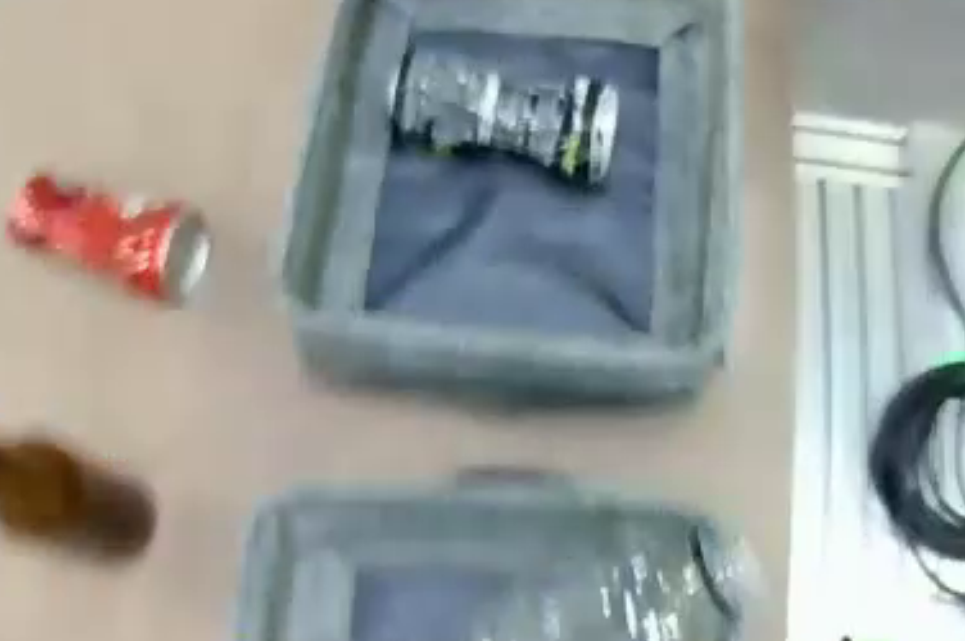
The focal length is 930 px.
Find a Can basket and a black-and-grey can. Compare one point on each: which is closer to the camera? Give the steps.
Can basket: at (491, 349), depth: about 42.7 cm
Black-and-grey can: at (501, 106), depth: about 50.5 cm
Depths: 42.7 < 50.5
Closer to the camera: Can basket
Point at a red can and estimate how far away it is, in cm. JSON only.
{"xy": [106, 237], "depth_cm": 48.6}
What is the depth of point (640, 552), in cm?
40.0
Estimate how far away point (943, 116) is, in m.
1.53
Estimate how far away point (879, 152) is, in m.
0.71
